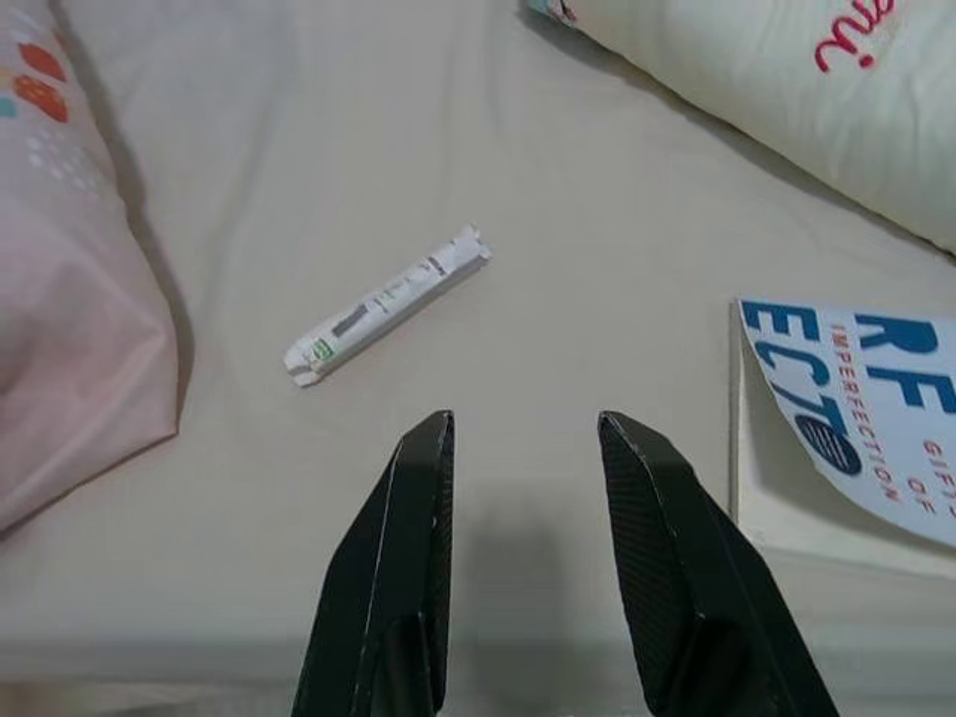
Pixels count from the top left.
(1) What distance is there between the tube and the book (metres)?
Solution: 0.255 m
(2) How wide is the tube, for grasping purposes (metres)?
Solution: 0.025 m
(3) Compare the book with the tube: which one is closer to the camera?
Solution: the book
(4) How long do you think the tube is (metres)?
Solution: 0.147 m
